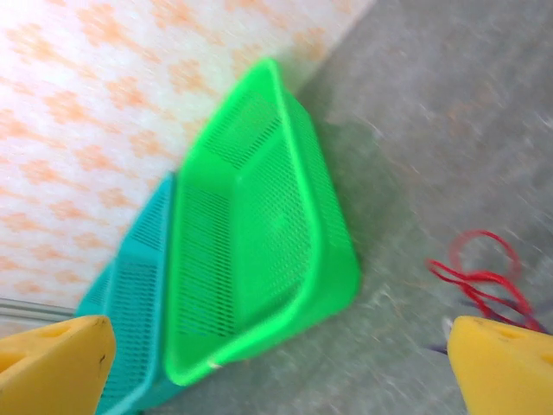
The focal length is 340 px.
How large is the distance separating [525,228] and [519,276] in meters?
0.034

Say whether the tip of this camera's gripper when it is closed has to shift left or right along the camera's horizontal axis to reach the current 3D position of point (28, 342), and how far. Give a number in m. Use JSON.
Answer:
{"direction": "left", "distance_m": 0.056}

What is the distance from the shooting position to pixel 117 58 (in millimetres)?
471

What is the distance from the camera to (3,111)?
493mm

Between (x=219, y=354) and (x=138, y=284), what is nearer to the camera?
(x=219, y=354)

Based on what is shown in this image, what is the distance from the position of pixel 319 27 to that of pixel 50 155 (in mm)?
476

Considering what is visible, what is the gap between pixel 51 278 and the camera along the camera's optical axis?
76.9 centimetres

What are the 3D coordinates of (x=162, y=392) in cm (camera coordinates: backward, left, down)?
(-44.9, 15.8, 25.2)

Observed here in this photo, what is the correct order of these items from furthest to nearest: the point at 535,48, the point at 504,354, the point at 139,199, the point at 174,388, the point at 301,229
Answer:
the point at 139,199
the point at 174,388
the point at 301,229
the point at 535,48
the point at 504,354

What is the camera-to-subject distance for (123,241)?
69.1 cm

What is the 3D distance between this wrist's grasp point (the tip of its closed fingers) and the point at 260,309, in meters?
0.343

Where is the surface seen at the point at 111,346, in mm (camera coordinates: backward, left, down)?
(-93, 47, 39)

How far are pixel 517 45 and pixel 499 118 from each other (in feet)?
0.225

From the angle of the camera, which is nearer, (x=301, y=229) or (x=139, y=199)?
(x=301, y=229)

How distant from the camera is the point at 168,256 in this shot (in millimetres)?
458

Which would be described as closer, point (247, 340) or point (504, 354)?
point (504, 354)

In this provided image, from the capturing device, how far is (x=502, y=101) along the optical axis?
0.913 feet

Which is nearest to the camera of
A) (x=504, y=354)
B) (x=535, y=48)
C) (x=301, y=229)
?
(x=504, y=354)

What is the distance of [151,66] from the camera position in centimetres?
48.6

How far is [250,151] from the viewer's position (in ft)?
1.847

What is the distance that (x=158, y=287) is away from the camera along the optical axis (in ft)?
1.388

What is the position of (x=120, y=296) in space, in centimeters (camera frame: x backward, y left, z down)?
(-63.3, 30.1, 17.4)

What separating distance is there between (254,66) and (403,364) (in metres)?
0.400

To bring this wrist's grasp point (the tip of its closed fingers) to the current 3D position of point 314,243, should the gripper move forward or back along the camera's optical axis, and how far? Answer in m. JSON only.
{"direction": "forward", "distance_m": 0.158}

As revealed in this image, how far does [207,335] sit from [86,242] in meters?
0.441

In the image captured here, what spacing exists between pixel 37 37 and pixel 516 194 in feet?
1.859

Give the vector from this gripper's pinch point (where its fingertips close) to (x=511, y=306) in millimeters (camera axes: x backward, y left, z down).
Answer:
(-131, -155, 33)
